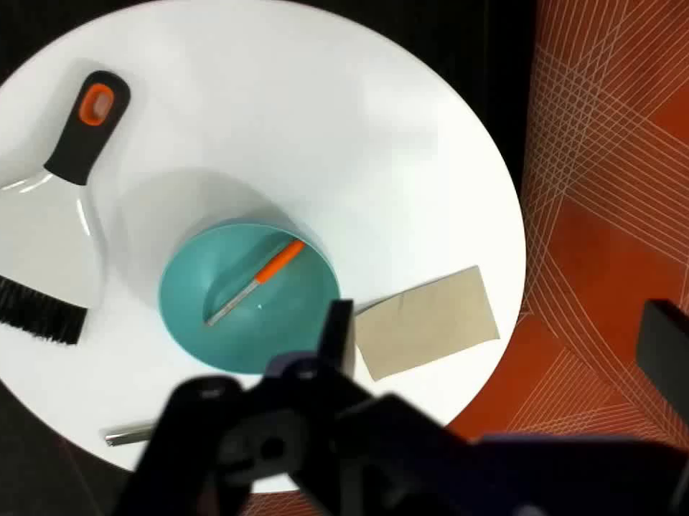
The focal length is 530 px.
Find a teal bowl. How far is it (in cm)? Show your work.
Pixel: (272, 327)
Edge pixels: (215, 366), (275, 228)
Span in the image = sqrt((275 - 215)**2 + (366 - 228)**2) = 150 px
Real span ~ 15.8 cm
Distance from the camera = focal length * real span / span in the image = 530 * 15.8 / 150 = 55.8 cm
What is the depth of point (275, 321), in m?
0.585
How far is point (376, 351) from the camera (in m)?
0.641
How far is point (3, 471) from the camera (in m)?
1.434
